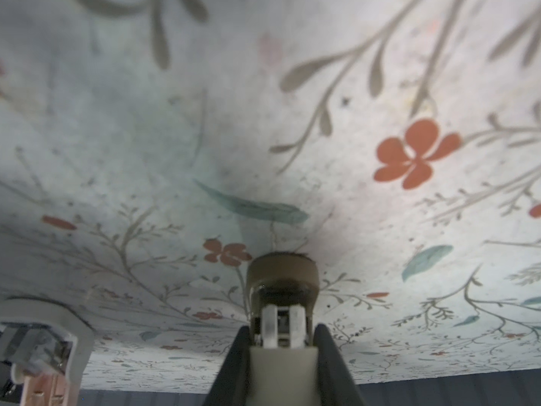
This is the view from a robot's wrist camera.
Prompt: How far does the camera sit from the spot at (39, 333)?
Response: 12.9 centimetres

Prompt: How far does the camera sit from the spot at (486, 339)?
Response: 20.6 centimetres

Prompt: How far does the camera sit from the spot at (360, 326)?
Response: 16.7 centimetres

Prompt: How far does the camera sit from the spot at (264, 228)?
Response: 7.7 centimetres

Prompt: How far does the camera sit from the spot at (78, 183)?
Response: 6.3 centimetres

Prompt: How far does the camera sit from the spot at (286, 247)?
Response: 8.7 centimetres

